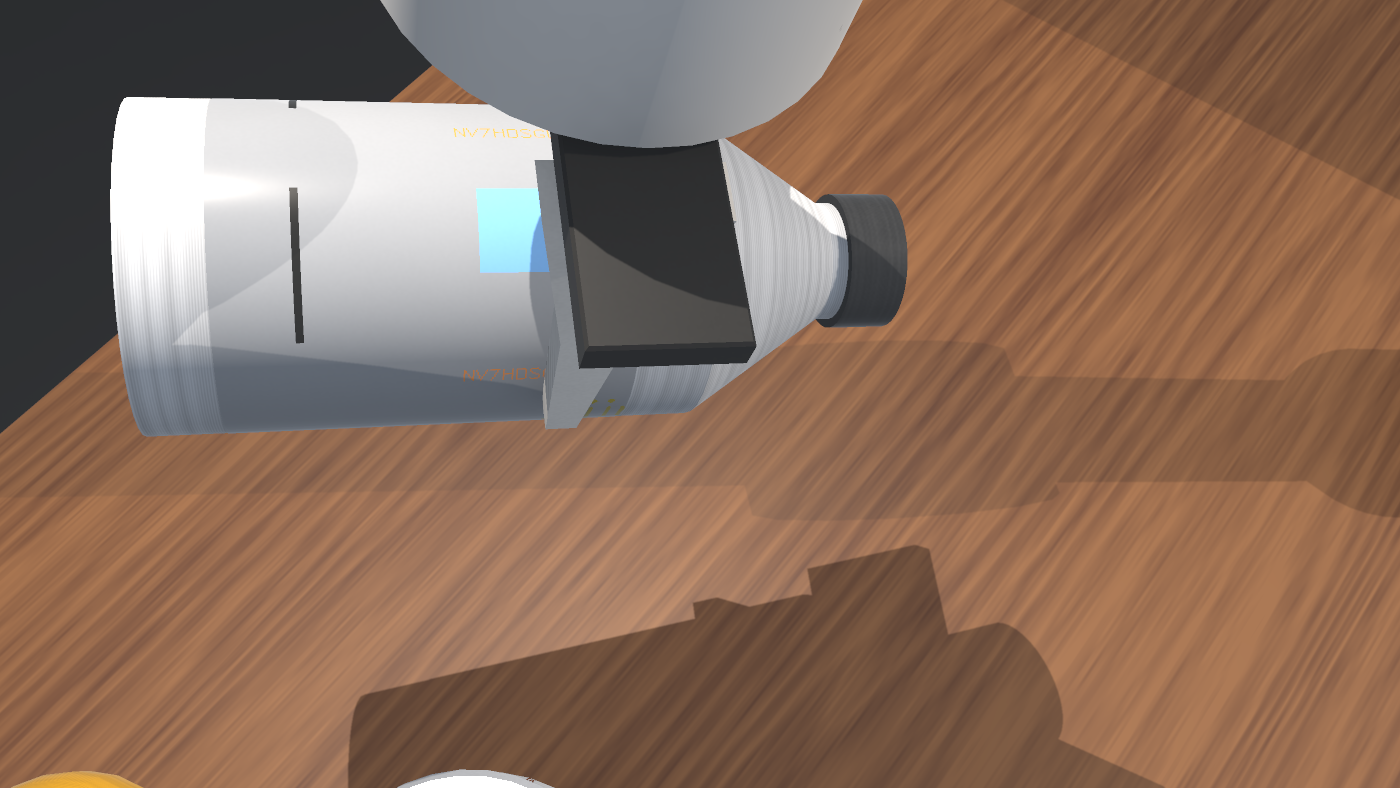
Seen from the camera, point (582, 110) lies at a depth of 0.168 m.
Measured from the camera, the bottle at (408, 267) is 0.233 m away.
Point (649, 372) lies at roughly 0.255 m from the camera.
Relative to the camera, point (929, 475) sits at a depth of 0.483 m.
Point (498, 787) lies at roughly 0.316 m from the camera.
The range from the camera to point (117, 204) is 0.220 m.
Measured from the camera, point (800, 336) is 0.515 m away.
